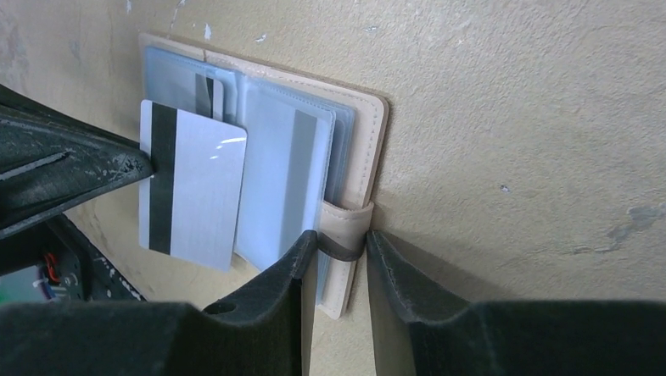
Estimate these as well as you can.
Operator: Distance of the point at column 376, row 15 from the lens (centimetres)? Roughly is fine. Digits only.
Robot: 13
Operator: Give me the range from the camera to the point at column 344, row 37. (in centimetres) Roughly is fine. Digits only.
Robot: 14
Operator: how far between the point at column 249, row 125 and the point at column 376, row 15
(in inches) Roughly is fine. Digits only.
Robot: 3
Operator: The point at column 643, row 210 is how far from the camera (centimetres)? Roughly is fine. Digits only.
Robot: 10
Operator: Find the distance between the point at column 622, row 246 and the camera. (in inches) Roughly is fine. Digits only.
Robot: 4
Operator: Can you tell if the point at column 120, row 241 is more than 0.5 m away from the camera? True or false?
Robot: False.
